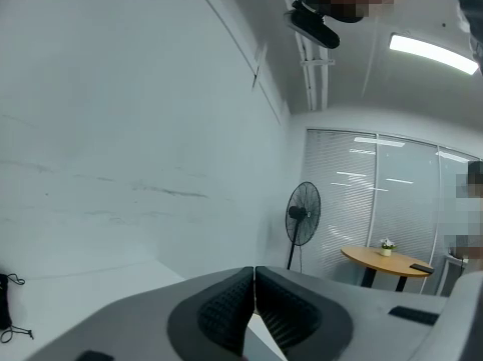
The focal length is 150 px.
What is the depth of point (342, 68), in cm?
205.0
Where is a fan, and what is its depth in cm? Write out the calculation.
Position in the image: (305, 204)
Endpoints: (286, 223), (315, 228)
Size in the image = sqrt((315 - 286)^2 + (228 - 223)^2) = 29 px
True size: about 40.0 cm
Depth = focal length * true size / size in the image = 150 * 40.0 / 29 = 206.9 cm
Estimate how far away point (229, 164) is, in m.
1.014
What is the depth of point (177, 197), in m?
0.656
